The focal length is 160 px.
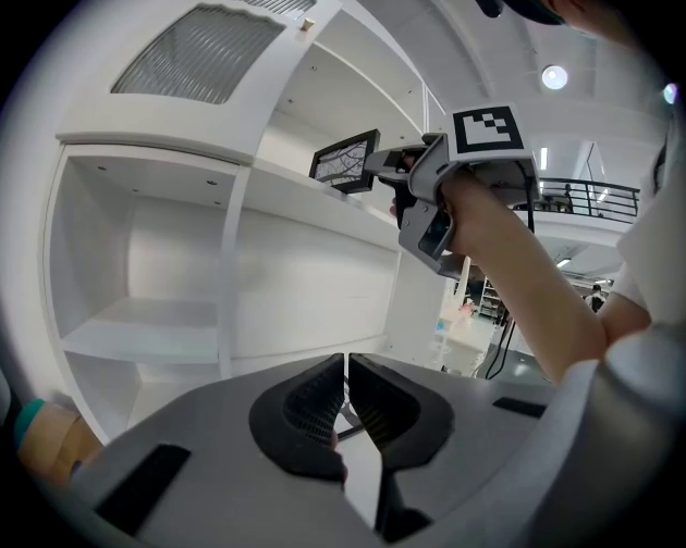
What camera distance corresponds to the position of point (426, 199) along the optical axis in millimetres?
127

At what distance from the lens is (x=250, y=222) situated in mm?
377

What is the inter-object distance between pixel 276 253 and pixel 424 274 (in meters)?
0.584

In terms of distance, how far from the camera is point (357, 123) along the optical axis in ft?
1.241

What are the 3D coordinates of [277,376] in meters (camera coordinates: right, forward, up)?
(-0.034, 0.074, -0.054)

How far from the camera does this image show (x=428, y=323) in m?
0.629

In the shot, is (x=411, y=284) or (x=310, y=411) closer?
(x=310, y=411)

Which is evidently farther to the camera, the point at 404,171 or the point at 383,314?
the point at 383,314

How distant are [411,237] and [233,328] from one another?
0.468 metres

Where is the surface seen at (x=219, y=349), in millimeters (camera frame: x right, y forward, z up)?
(-158, 171, -97)

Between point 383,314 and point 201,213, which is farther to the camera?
point 383,314

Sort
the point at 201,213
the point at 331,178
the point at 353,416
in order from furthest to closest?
the point at 353,416
the point at 201,213
the point at 331,178

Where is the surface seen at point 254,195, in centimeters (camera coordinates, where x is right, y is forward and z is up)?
(-16.5, 26.6, 14.6)

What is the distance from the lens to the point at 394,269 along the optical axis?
76.2 centimetres

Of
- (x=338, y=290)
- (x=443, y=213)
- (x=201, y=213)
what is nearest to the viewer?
(x=443, y=213)

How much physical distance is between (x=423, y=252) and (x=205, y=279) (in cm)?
43.9

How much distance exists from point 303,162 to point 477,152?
473 mm

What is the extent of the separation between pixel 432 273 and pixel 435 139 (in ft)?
2.012

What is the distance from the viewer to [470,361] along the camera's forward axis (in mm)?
885

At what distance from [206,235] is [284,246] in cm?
20.1

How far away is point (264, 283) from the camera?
1.385 ft

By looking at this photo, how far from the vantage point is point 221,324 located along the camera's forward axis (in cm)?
17.2

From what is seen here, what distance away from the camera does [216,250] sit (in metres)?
0.331
